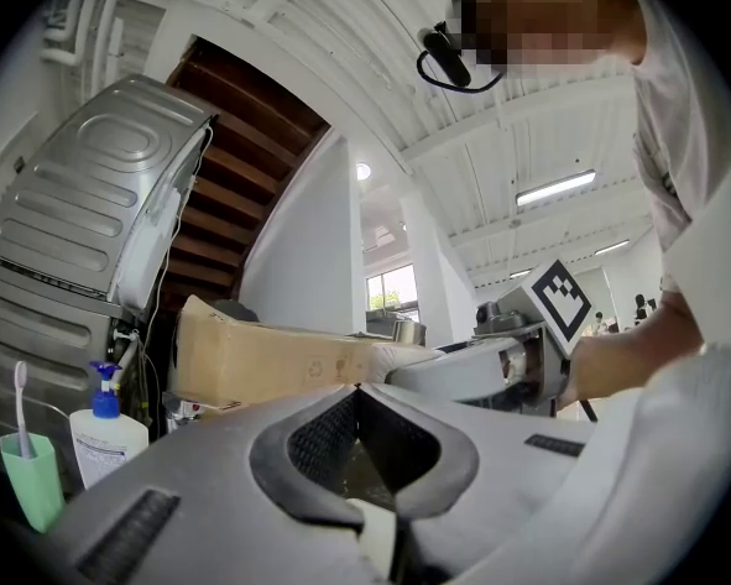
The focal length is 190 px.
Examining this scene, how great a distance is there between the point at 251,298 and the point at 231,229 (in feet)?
2.407

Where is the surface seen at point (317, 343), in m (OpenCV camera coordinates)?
(-0.091, 0.098, 0.343)

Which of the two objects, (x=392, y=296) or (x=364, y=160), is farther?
(x=392, y=296)

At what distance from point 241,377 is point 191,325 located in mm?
160

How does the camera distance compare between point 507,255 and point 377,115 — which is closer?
point 377,115

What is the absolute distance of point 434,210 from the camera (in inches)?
90.79

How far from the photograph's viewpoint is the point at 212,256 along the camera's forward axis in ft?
4.923

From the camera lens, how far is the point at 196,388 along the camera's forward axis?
0.729 feet

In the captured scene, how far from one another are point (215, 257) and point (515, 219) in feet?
12.360

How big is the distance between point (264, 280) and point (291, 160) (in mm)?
1138

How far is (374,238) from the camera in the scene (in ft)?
8.727

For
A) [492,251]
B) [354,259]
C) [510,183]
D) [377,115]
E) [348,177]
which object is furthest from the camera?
[492,251]

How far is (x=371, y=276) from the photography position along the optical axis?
310.8 cm

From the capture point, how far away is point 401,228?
260.3 cm

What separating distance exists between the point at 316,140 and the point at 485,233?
283.4cm

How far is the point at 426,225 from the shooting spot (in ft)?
5.485

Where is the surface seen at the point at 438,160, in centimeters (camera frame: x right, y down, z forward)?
(81.4, -144.1, 171.8)

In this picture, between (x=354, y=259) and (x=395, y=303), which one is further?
(x=395, y=303)

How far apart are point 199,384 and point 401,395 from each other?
0.327 metres

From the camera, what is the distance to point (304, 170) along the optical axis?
1.677 metres

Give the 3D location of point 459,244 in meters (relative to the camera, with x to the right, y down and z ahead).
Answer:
(1.643, -0.832, 3.023)

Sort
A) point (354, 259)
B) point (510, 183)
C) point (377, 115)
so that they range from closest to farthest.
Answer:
point (354, 259)
point (377, 115)
point (510, 183)

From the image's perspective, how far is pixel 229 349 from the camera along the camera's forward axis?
9.03 inches
